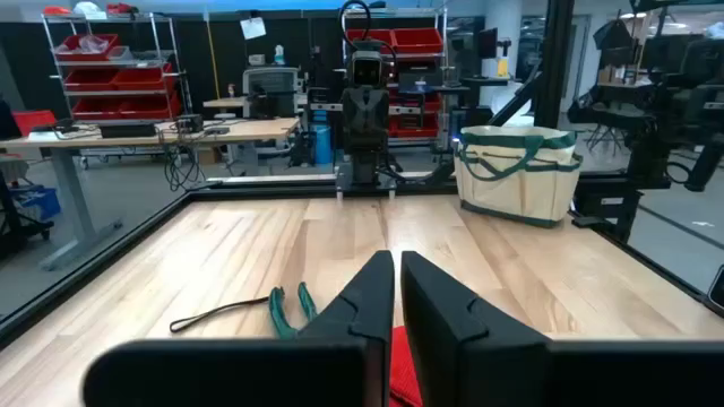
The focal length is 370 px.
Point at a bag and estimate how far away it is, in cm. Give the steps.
Location: (516, 162)
Edge pixels: (454, 163), (576, 182)
Size in pixels = √((576 - 454)² + (182 - 163)²) = 123 px
True size ≈ 19.5 cm
Distance from the camera = focal length · true size / size in pixels = 370 · 19.5 / 123 = 58.7 cm
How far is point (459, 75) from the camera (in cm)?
445.9
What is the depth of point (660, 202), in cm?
303.6
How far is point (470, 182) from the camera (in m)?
0.646
